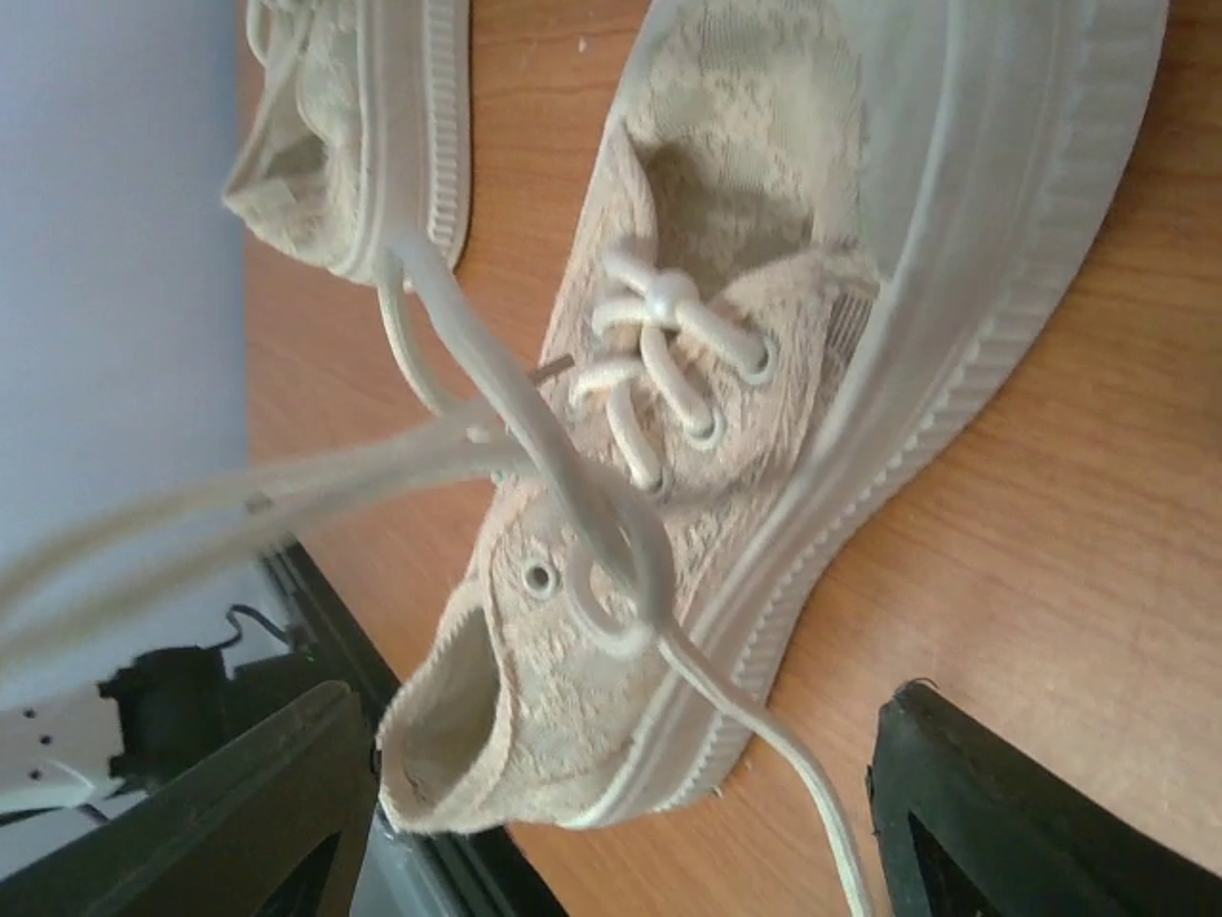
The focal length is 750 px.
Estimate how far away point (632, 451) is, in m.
0.141
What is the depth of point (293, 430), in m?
0.579
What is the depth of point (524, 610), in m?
0.158
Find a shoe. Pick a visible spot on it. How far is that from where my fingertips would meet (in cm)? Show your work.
Where the fingertips would meet: at (620, 722), depth ≈ 9.5 cm
Shoe: at (312, 186), depth ≈ 30.5 cm
Forward = object depth − fingertip depth = 30.5 − 9.5 = 21.0 cm
Right of the fingertips ≈ -12.4 cm
Down from the fingertips ≈ -14.5 cm
Straight-line distance = √(forward² + right² + down²) = √(21.0² + (-12.4)² + (-14.5)²) = 28.4 cm
